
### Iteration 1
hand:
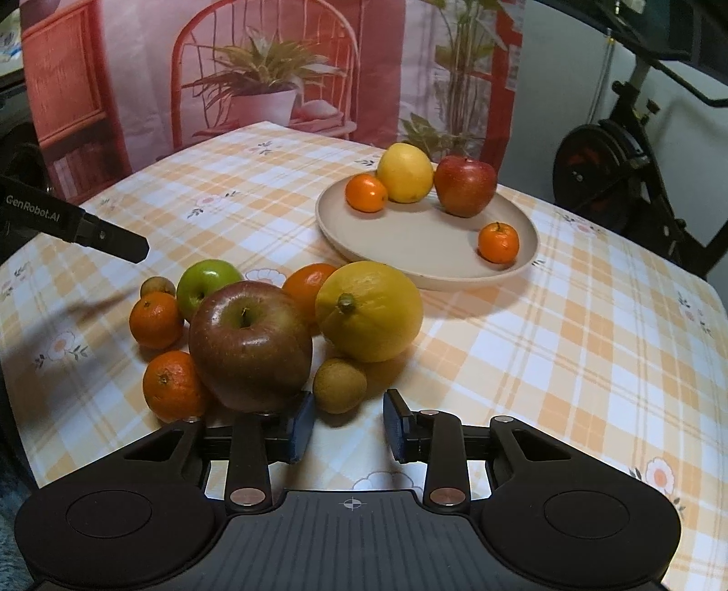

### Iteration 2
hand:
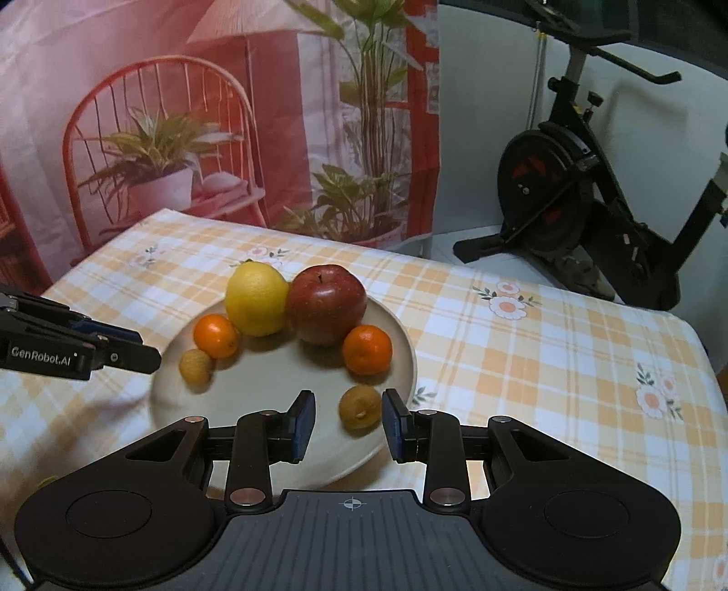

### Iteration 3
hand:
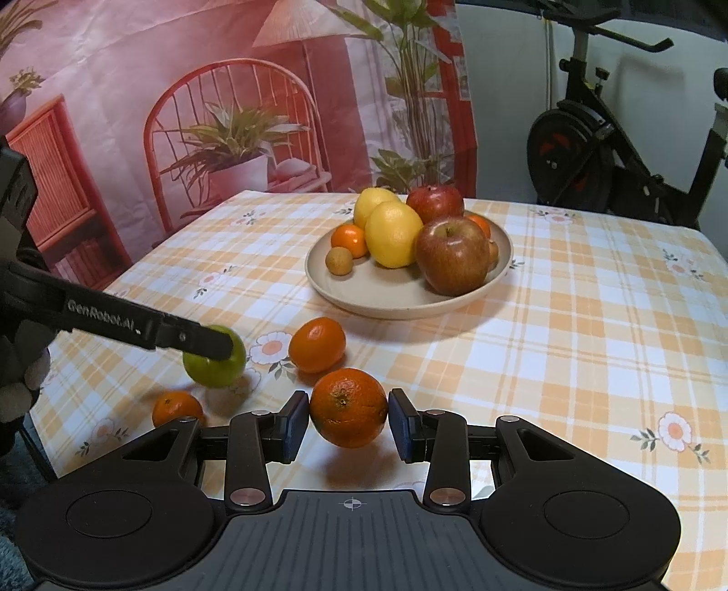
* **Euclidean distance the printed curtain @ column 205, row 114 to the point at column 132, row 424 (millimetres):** 646
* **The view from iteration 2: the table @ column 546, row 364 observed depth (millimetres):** 245
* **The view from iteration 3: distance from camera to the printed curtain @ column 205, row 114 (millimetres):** 586
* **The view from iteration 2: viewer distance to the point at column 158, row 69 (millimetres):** 427
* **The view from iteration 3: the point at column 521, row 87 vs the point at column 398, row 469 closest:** point at column 398, row 469
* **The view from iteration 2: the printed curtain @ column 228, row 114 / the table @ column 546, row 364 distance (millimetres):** 677
